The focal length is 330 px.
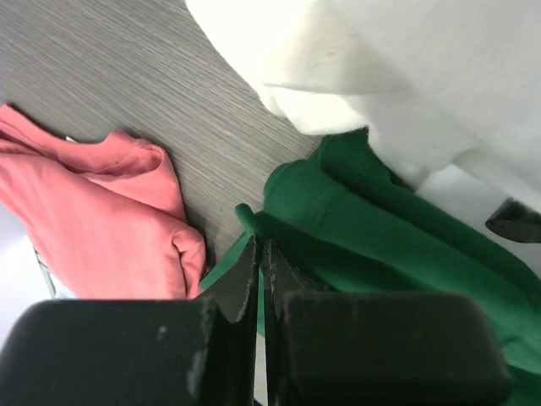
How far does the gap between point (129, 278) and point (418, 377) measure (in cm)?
28.9

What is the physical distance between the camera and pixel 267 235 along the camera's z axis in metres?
0.151

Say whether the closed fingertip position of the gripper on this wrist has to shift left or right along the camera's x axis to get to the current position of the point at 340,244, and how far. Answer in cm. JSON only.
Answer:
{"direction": "right", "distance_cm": 3.1}

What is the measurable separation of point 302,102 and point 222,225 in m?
0.147

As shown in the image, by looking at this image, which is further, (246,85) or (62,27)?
(62,27)

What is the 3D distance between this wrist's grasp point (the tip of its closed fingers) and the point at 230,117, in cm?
7.5

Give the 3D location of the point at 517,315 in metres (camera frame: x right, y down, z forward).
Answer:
(0.087, 0.039, 0.115)

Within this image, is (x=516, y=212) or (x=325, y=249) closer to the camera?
(x=516, y=212)

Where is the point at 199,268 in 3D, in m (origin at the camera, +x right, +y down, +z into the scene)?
(-0.055, 0.049, 0.258)

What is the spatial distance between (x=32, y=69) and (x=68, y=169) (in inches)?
3.26

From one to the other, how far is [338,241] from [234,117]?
0.090 metres

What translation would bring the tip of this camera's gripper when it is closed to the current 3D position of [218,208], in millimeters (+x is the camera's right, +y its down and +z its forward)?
(-33, -16, 77)

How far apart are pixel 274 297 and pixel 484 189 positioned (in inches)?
3.05

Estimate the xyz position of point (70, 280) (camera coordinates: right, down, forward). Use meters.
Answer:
(-0.203, 0.076, 0.333)

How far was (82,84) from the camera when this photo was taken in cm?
22.8

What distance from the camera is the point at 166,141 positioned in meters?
0.217

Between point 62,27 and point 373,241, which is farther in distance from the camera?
point 62,27

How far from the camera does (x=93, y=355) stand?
3.1 centimetres

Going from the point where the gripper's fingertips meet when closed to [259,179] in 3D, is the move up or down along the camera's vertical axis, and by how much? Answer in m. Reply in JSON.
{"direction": "up", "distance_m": 0.033}

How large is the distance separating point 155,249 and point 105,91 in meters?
0.113

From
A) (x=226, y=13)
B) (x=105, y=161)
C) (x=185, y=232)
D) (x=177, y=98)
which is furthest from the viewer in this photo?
(x=105, y=161)

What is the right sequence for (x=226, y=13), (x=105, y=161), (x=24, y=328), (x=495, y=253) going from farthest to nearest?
(x=105, y=161) > (x=495, y=253) > (x=226, y=13) > (x=24, y=328)

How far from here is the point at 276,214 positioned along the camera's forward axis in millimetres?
146

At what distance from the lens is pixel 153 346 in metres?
0.031

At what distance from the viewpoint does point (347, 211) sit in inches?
4.99

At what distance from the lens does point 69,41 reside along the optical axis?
212 millimetres

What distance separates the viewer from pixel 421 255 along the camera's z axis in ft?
0.392
